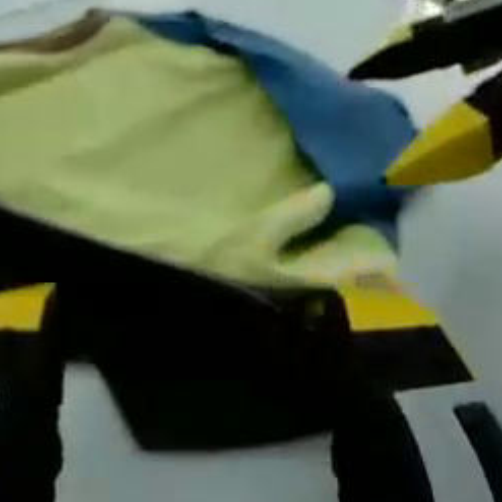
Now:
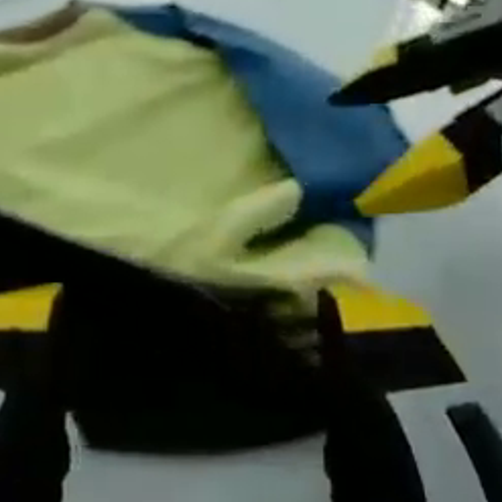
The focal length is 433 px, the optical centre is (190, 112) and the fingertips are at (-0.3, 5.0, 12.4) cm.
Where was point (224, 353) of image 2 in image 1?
[261, 353]
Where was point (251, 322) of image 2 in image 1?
[291, 322]
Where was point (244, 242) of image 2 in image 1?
[282, 245]
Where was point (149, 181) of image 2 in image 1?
[181, 190]
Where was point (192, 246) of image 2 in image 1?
[232, 252]
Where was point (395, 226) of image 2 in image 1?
[416, 224]
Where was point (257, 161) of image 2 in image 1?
[286, 167]
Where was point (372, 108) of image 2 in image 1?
[391, 105]
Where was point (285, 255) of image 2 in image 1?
[319, 255]
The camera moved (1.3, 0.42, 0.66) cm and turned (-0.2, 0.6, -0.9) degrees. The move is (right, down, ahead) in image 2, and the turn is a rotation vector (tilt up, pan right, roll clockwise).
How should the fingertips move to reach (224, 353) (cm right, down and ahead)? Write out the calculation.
In image 1: (261, 353)
Lens distortion: too large to triangulate
Estimated depth ≈ 15.3 cm
Right of the camera ≈ 1.3 cm
Down from the camera ≈ 9.6 cm
From the fingertips = (right, down, depth) - fingertips = (1.3, 9.6, 15.3) - (-0.3, 5.0, 12.4) = (1.6, 4.6, 2.9) cm
Would closing now pinch that exact spot? no
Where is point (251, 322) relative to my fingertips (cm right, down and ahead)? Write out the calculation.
In image 1: (291, 322)
Lens distortion: too large to triangulate
Estimated depth ≈ 15.8 cm
Right of the camera ≈ 2.4 cm
Down from the camera ≈ 8.4 cm
From the fingertips = (right, down, depth) - fingertips = (2.4, 8.4, 15.8) - (-0.3, 5.0, 12.4) = (2.7, 3.4, 3.4) cm
Would closing now pinch that exact spot? no
